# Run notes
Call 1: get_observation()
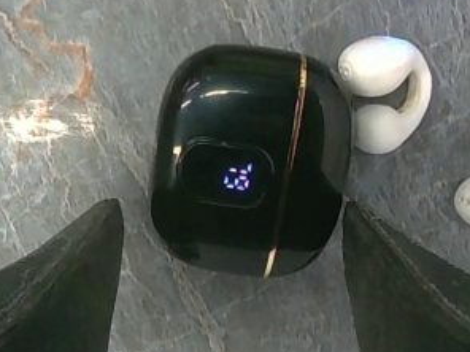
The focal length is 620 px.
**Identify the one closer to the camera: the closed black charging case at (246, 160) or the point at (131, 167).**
The closed black charging case at (246, 160)

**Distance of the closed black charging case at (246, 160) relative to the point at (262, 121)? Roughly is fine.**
1 cm

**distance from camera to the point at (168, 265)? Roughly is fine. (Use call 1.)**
17 cm

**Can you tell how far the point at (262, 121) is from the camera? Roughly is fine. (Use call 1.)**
13 cm

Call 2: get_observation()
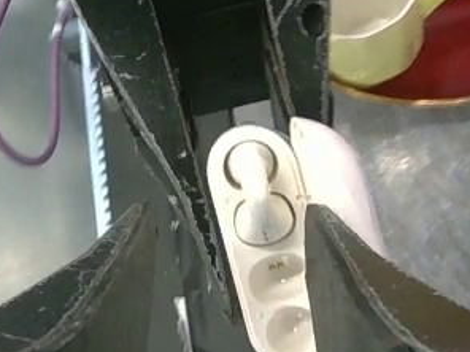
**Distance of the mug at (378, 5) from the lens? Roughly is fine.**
41 cm

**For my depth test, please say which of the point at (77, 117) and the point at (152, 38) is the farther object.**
The point at (77, 117)

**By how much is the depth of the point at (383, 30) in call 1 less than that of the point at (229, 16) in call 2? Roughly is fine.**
3 cm

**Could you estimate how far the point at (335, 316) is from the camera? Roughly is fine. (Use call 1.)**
17 cm

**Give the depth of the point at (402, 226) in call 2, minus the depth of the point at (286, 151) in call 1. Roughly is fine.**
31 cm

